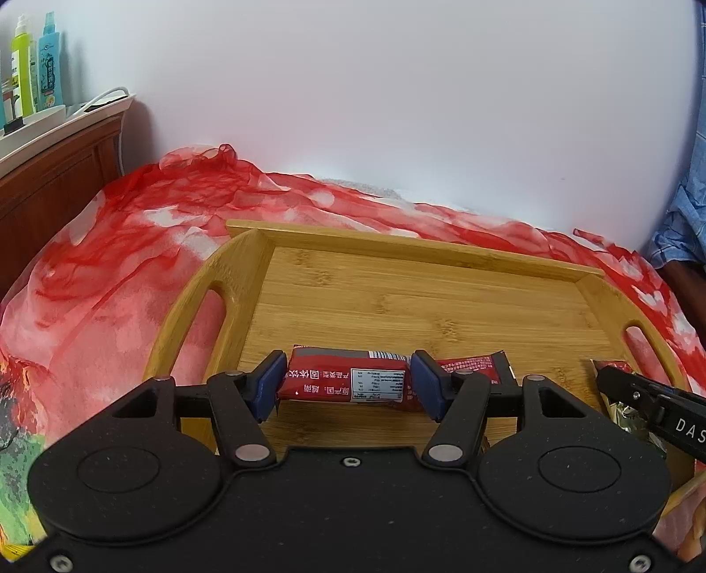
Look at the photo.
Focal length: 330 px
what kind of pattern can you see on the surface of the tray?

it has a light wood grain that looks like bamboo strips.

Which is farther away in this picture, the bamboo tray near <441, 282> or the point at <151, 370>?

bamboo tray near <441, 282>

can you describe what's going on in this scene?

a black gripper with blue-tipped fingers is at a red packet over a wooden tray with cut-out handles. the tray sits on a sheer red and white cloth against a pale wall. there are some bottles off to the left and another robot arm or tool poking in from the right.

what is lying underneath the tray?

a sheer red and white cloth is under it.

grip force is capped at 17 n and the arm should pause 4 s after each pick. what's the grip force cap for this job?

17 n

